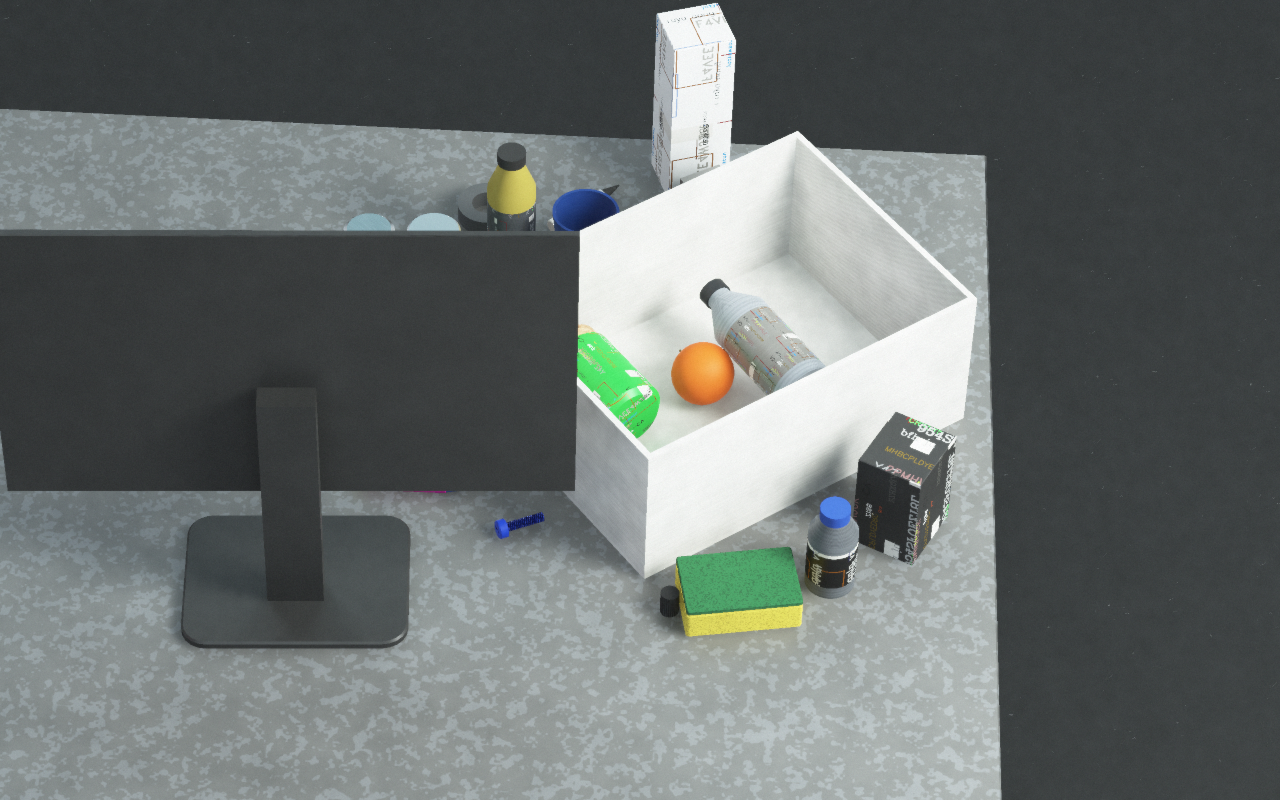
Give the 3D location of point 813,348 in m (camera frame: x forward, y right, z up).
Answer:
(4.271, 0.180, 0.054)

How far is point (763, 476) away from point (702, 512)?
7.4 centimetres

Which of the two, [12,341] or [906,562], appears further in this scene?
[906,562]

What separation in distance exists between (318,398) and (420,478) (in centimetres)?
14.4

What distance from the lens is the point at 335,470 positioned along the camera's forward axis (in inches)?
153.82

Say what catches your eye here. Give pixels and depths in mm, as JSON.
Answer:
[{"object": "monitor", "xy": [290, 397], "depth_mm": 3815}, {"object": "box", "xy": [904, 487], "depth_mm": 3995}]

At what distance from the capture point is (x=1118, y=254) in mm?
5353

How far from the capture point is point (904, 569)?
159.87 inches

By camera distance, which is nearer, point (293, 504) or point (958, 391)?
point (293, 504)

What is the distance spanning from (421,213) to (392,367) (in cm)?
61.9

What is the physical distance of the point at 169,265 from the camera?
371.1 cm

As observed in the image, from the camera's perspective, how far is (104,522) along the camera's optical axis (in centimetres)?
407.8

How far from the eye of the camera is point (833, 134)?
550.3 centimetres

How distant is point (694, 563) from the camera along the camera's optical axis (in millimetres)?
4009

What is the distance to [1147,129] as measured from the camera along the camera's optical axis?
552.6cm

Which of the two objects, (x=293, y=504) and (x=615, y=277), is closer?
(x=293, y=504)

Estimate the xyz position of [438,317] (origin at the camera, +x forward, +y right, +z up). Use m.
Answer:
(3.765, -0.185, 0.076)

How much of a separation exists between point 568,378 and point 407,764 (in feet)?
1.30
